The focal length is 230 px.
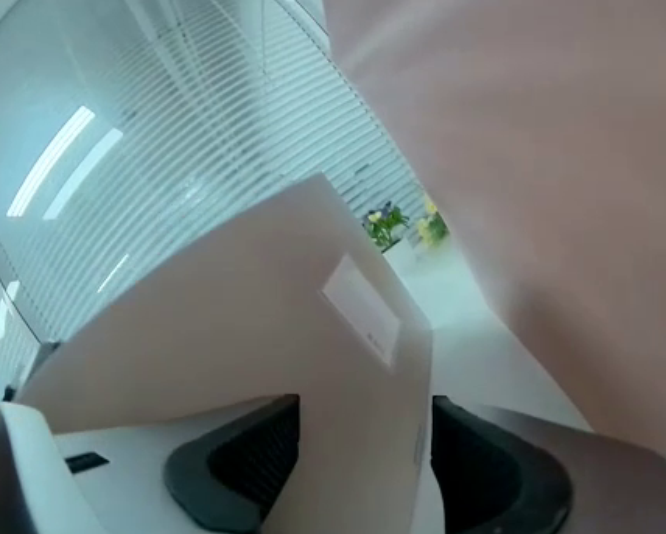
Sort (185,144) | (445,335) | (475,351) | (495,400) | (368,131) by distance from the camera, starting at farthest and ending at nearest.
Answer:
(368,131) > (185,144) > (445,335) > (475,351) > (495,400)

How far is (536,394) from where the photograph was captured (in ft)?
0.451

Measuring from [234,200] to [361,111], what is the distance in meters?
0.377

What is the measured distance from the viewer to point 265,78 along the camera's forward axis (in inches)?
18.87

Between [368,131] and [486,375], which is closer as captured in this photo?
[486,375]

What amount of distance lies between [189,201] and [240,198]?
0.115m

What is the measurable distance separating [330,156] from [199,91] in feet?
1.142

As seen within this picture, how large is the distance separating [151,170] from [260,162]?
24.9cm

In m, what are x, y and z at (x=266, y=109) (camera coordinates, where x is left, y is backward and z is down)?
(0.159, -0.491, -0.363)

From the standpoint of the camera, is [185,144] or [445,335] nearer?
[445,335]

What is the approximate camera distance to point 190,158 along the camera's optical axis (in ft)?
1.535

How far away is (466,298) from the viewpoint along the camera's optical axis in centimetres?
29.6

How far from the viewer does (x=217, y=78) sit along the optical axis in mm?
453

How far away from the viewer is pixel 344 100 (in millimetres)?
525

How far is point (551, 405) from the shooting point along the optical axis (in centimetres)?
12.1

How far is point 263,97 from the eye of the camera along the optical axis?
485 mm

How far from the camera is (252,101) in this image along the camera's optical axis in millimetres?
481

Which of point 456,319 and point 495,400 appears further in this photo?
point 456,319

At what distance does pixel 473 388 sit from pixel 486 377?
0.016 m

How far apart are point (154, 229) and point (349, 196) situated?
0.452 metres

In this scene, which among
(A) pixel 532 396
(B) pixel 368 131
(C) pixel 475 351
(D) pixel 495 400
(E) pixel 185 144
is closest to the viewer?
(A) pixel 532 396

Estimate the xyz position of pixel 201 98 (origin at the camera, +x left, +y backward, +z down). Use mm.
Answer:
(308, -453, -384)

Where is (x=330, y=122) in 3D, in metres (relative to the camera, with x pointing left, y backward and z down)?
(0.012, -0.525, -0.349)
